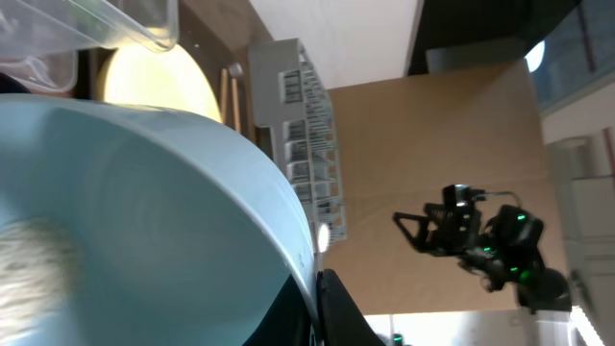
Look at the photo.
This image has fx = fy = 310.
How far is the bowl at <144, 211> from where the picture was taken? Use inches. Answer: It's 5.0 in away.
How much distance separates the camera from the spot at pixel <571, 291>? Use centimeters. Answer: Close to 47.4 cm.
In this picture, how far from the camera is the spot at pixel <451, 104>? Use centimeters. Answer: Roughly 105.4 cm.
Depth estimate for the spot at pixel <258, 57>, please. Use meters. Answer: The spot at pixel <258, 57> sits about 0.602 m away.
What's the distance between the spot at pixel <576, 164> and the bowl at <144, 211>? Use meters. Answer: It comes to 3.544 m.
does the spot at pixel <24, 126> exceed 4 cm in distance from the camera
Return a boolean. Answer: true
